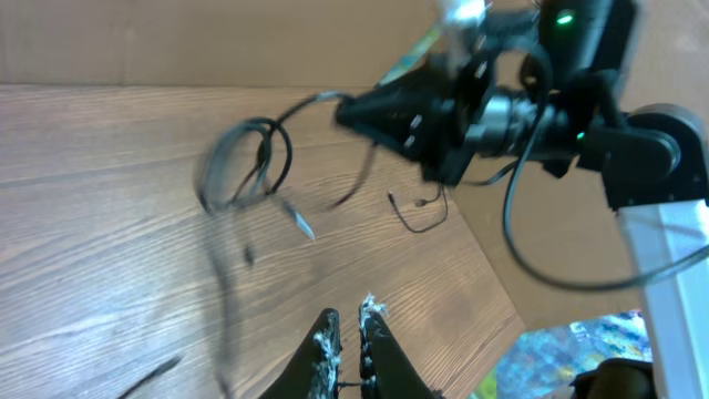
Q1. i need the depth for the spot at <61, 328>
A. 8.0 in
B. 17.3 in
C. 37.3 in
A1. B. 17.3 in

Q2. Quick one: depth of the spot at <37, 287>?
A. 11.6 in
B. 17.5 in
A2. B. 17.5 in

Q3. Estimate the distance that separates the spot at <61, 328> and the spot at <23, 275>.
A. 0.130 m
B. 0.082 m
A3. B. 0.082 m

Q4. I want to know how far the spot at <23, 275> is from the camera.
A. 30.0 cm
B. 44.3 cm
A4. B. 44.3 cm

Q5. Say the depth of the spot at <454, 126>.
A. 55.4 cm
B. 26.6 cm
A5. B. 26.6 cm

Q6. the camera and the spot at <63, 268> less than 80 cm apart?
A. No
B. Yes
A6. B. Yes

